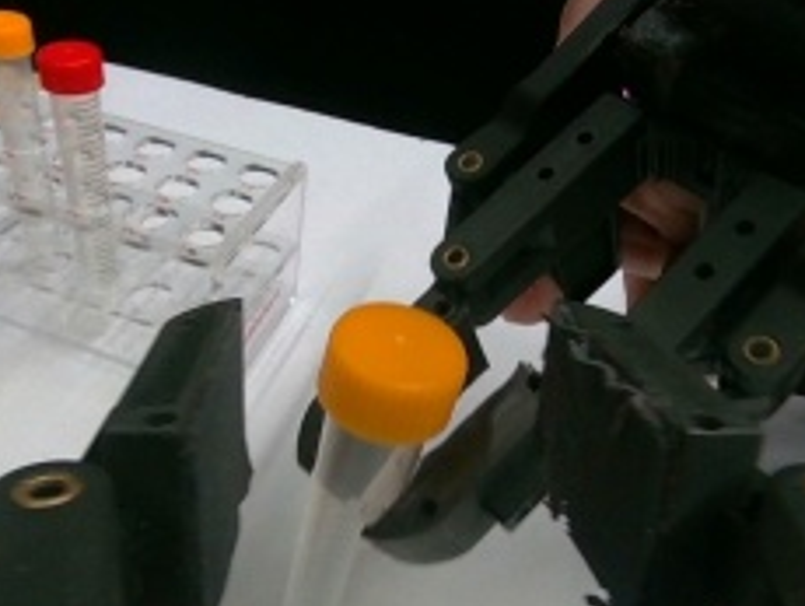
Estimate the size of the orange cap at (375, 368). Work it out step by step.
Actual span ≈ 1.9 cm
Opposite edges: (328, 356), (456, 391)
Apparent span = √((456 - 328)² + (391 - 356)²) = 133 px
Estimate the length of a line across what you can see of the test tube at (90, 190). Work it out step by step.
Actual span ≈ 10.1 cm
Opposite edges: (66, 39), (108, 302)
Apparent span = √((108 - 66)² + (302 - 39)²) = 266 px
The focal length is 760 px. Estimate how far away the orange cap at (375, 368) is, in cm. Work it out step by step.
Distance from the camera = focal length · actual span / apparent span = 760 · 1.9 / 133 = 10.9 cm
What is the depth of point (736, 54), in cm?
14.4
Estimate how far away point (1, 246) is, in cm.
32.4
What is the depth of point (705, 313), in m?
0.121
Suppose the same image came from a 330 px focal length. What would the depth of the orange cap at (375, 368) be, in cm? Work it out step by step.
Distance from the camera = focal length · actual span / apparent span = 330 · 1.9 / 133 = 4.7 cm
